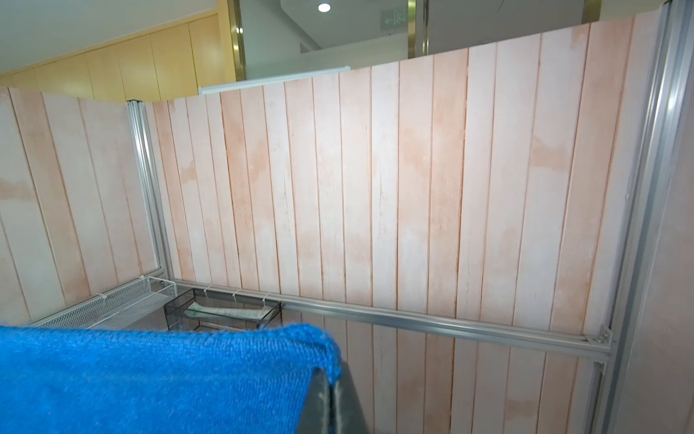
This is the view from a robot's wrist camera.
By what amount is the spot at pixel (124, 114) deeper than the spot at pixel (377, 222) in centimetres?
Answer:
12.1 centimeters
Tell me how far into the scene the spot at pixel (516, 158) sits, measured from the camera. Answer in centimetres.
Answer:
57.6 centimeters
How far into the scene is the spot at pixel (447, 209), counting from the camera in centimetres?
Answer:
63.8 centimeters
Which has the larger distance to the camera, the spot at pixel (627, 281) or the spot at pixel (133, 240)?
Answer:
the spot at pixel (133, 240)
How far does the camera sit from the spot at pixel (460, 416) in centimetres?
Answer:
71.7 centimeters
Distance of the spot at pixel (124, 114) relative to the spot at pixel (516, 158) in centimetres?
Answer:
107.7 centimeters
